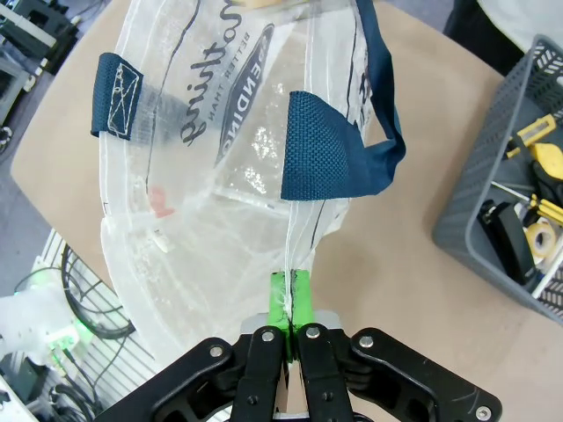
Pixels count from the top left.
Question: Estimate the camera's range to the surface at column 500, row 214.
[1] 18 centimeters
[2] 33 centimeters
Answer: 2

Question: Which of these is closer to the viewer: the surface at column 54, row 39 or the surface at column 204, row 355?
[1] the surface at column 204, row 355
[2] the surface at column 54, row 39
Answer: 1

Question: From the camera's point of view, which is nearer: the surface at column 18, row 319 or the surface at column 471, row 343?
[1] the surface at column 18, row 319
[2] the surface at column 471, row 343
Answer: 2

